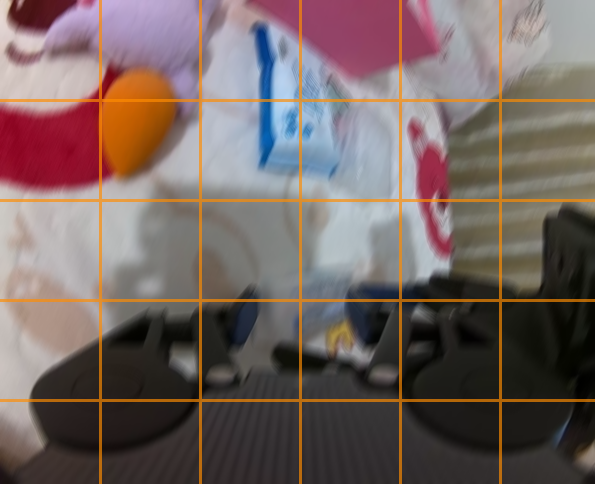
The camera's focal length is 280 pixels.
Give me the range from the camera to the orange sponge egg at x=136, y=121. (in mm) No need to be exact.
103
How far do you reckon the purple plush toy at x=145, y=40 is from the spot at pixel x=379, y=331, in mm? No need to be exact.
172
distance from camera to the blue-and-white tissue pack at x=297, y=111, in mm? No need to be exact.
183
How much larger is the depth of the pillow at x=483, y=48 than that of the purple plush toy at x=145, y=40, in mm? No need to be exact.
208
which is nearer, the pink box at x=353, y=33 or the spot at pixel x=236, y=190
spot at pixel x=236, y=190
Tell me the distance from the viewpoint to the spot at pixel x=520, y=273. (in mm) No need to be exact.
665
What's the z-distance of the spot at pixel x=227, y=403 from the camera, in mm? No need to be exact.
52
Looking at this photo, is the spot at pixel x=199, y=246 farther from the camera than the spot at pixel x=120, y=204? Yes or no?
yes
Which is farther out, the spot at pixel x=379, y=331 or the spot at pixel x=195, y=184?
spot at pixel x=195, y=184
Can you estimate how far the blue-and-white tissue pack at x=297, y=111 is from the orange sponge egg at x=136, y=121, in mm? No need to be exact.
115
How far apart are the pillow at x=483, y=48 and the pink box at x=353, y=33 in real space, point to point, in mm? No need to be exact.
302
